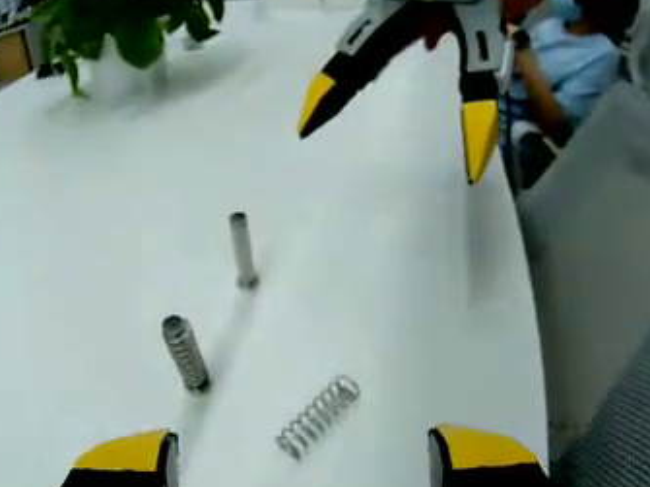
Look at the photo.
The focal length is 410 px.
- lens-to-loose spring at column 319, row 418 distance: 21.0 cm
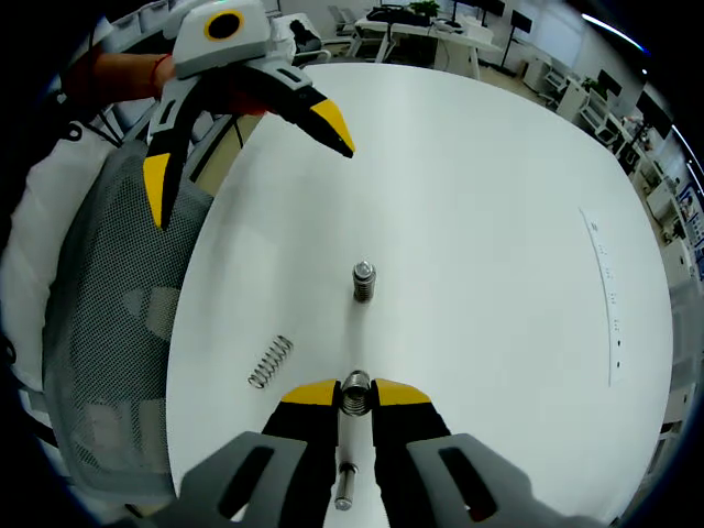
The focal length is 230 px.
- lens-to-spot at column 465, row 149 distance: 28.1 cm
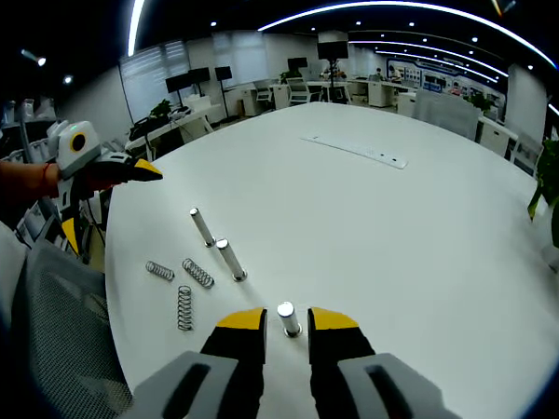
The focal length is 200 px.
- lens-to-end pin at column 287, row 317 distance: 11.9 cm
